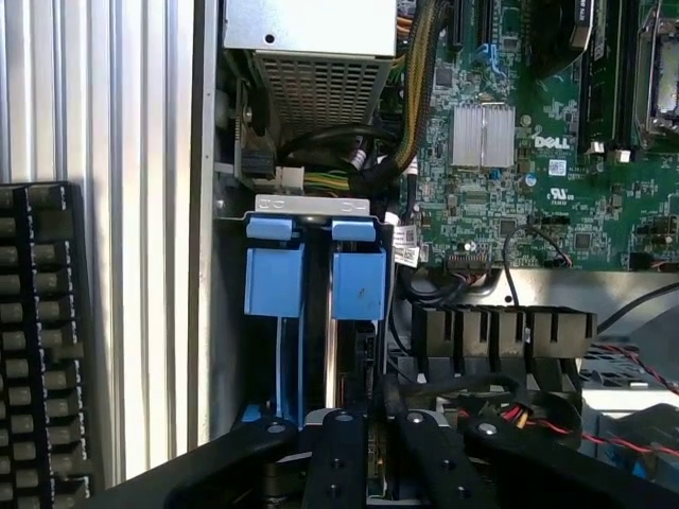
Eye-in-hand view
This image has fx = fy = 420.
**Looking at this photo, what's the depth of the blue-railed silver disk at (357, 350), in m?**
0.171

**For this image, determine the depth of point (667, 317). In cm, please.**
25.9

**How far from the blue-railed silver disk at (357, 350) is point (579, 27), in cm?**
22.1

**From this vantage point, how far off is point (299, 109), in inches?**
8.5

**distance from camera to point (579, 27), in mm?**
233

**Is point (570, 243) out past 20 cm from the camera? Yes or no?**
yes

